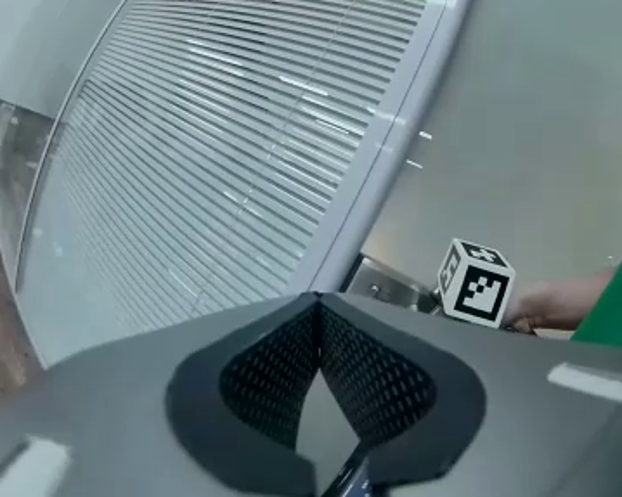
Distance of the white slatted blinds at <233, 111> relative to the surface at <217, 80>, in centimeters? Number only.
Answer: 9.7
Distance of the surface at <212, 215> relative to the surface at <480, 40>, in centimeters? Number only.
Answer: 59.8
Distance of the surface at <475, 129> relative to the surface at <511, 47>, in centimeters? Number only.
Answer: 18.7
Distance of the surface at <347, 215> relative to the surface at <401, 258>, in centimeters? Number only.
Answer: 11.4
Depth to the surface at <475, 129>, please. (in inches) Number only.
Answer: 13.7
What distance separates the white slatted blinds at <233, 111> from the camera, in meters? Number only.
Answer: 0.443
